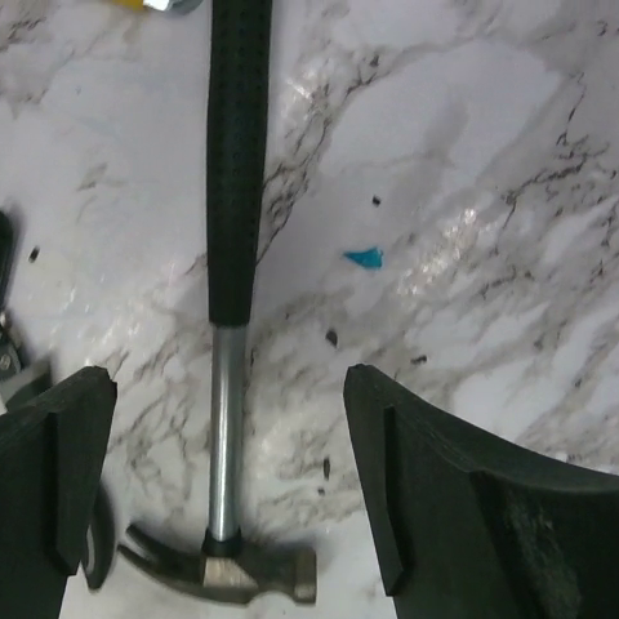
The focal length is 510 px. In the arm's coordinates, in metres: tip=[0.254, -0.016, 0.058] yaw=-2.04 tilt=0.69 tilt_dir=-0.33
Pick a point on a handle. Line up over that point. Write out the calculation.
Handle: at (241, 22)
Going straight down, the gripper lands at: (245, 345)
Offset right in the image: about 0.002 m
Offset up in the image: about 0.106 m
Image right, in the arm's axes = (cos(yaw), sin(yaw)) = (cos(-2.04), sin(-2.04)) = (-0.452, -0.892)
Image up, in the arm's axes = (-sin(yaw), cos(yaw)) = (0.892, -0.452)
Move = offset right * image right + offset up * image up = 0.002 * (-0.452, -0.892) + 0.106 * (0.892, -0.452) = (0.094, -0.050) m
New position = tip + move = (0.254, -0.016) + (0.094, -0.050) = (0.348, -0.066) m
Length of the move = sqrt(0.094^2 + (-0.050)^2) = 0.106 m
Lined up to begin with (within 0.02 m)? 0.106 >= 0.02, so no
